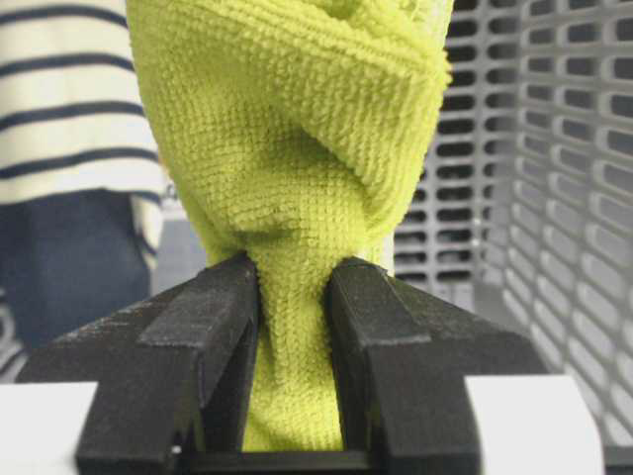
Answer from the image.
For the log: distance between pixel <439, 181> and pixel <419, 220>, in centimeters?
3.0
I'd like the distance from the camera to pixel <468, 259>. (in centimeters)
40.6
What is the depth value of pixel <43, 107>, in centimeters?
27.3
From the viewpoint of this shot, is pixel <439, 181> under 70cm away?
Yes.
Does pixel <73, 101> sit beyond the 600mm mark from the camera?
No.
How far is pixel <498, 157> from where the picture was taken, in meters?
0.376
